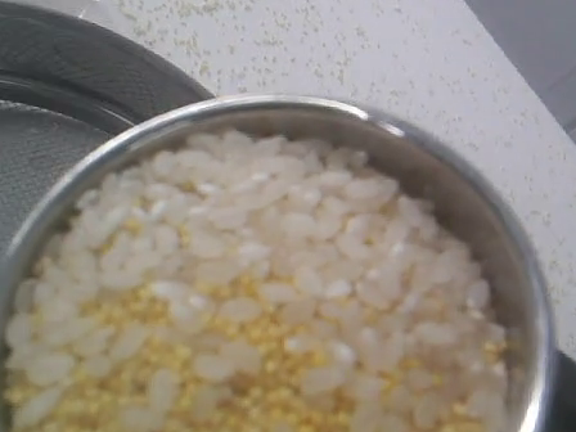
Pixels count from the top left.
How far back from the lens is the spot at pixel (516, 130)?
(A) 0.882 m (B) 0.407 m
B
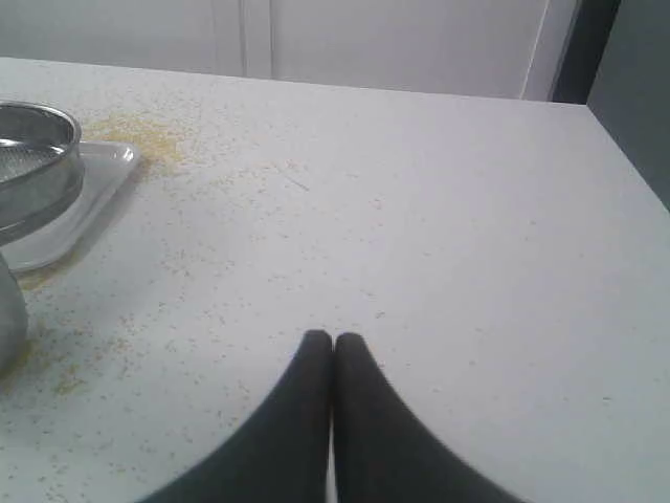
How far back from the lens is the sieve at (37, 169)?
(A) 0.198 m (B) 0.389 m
B
